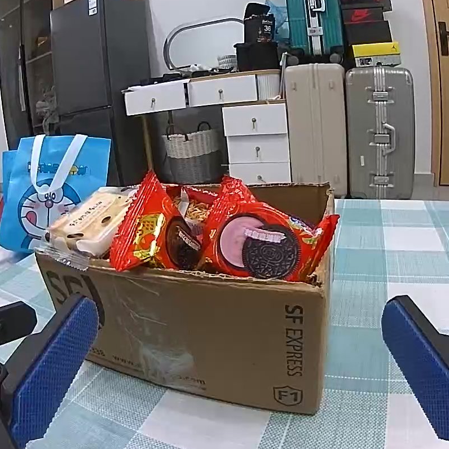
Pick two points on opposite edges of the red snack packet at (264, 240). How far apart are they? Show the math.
Actual size ≈ 6.9 cm
Edges: (207, 220), (320, 260)
Size in pixels = √((320 − 207)² + (260 − 220)²) = 120 px
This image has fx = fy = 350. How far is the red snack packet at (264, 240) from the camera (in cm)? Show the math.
Depth = focal length × actual size / size in pixels = 350 × 6.9 / 120 = 20.1 cm
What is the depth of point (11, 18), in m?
2.330
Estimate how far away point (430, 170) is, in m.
2.188
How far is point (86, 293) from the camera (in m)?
0.227
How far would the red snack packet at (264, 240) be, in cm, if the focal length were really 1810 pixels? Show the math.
Depth = focal length × actual size / size in pixels = 1810 × 6.9 / 120 = 104.1 cm
